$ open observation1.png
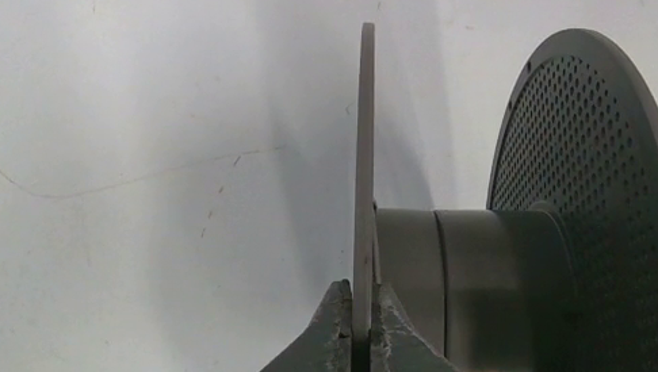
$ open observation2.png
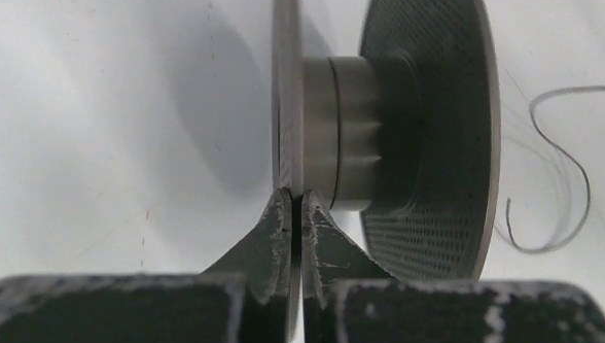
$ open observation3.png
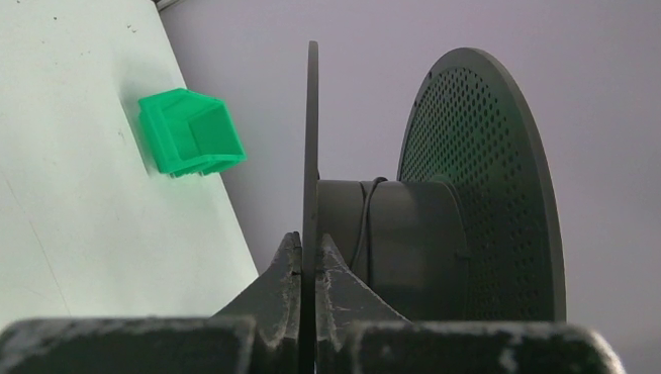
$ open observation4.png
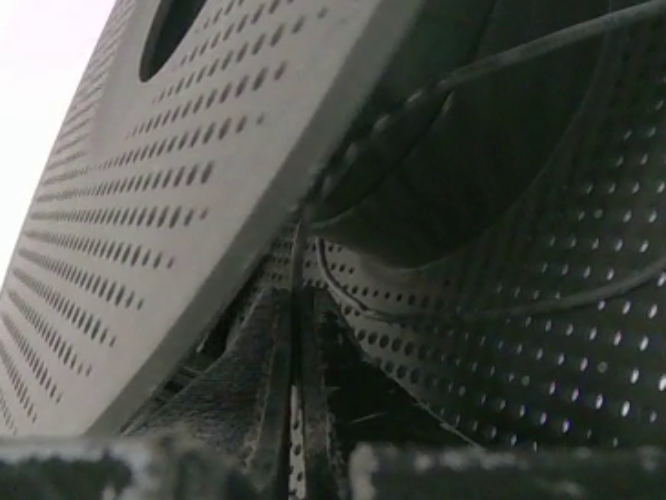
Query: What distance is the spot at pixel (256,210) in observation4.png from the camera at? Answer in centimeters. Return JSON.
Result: {"answer_cm": 7.9}
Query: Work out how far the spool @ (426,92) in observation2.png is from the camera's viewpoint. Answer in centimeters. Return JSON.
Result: {"answer_cm": 17.6}
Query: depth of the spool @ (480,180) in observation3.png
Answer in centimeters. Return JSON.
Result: {"answer_cm": 15.3}
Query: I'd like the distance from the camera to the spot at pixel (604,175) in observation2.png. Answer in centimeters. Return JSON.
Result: {"answer_cm": 35.4}
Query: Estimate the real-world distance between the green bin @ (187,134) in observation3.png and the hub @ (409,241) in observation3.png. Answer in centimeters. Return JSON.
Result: {"answer_cm": 69.5}
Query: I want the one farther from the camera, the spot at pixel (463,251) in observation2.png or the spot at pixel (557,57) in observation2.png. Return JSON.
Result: {"answer": "spot at pixel (557,57) in observation2.png"}
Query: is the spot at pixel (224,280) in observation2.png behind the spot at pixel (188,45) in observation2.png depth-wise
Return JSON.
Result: {"answer": false}
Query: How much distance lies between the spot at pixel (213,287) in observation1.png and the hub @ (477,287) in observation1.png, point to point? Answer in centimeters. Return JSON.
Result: {"answer_cm": 20.4}
